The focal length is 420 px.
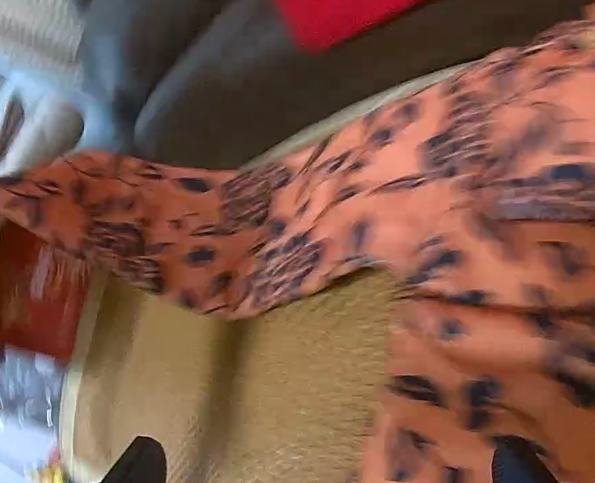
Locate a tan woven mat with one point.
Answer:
[265, 418]

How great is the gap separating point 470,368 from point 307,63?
368 millimetres

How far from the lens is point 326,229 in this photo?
1.003ft

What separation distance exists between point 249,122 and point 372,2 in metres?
0.252

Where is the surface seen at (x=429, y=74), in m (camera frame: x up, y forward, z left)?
(0.164, 0.364, -0.122)

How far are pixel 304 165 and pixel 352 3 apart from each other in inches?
6.56

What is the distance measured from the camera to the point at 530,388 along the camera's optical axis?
0.464 feet

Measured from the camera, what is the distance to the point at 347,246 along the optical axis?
283 millimetres

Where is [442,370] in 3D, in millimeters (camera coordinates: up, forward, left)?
(-59, 180, -68)

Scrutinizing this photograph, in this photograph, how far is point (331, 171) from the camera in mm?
339

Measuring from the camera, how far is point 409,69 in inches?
14.97

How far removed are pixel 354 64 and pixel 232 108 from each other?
0.197 metres

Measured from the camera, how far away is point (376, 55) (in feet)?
1.259

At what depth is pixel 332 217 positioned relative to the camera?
1.012ft

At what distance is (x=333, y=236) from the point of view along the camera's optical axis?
29.8cm
